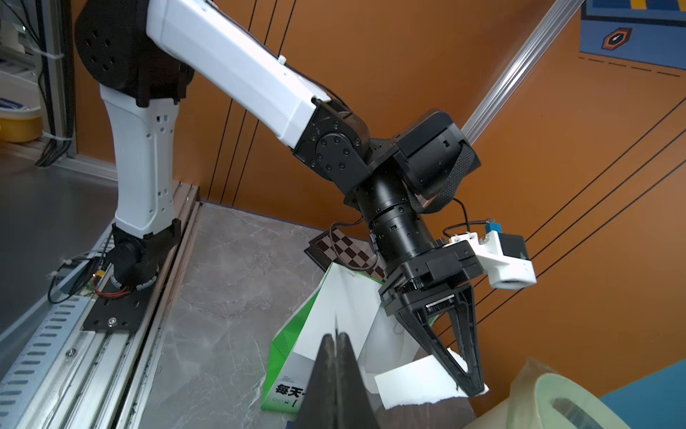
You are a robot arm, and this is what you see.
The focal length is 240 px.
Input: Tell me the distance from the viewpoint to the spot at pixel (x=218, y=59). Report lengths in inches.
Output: Approximately 8.8 in.
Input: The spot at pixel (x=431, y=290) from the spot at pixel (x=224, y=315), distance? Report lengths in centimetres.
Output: 43.2 cm or so.
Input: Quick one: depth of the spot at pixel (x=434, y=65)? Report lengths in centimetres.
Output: Estimated at 65.2 cm.
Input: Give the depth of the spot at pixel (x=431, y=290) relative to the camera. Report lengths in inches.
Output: 8.1 in.
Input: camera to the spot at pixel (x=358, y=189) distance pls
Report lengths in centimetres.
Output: 26.3 cm or so.
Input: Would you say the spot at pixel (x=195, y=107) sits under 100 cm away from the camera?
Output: yep
